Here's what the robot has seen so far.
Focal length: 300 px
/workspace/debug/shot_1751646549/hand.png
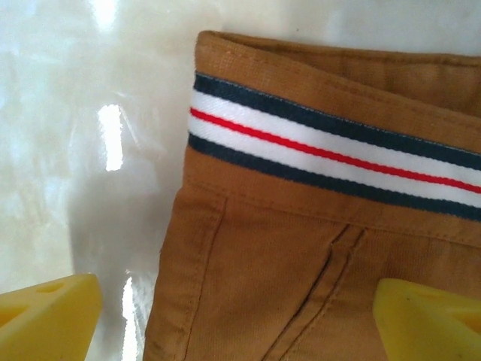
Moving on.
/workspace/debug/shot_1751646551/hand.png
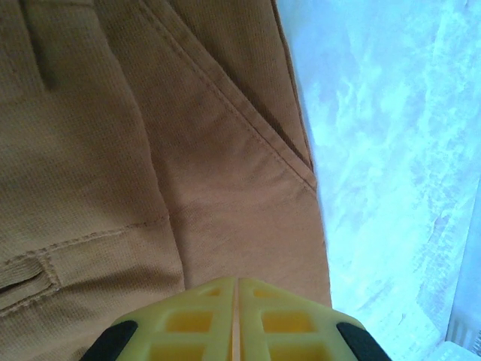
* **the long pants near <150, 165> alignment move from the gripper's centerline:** 3 cm left, then 3 cm up
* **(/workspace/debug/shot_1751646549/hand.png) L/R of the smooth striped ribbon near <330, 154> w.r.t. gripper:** right
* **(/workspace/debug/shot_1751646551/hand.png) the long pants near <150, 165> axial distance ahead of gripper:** 3 cm
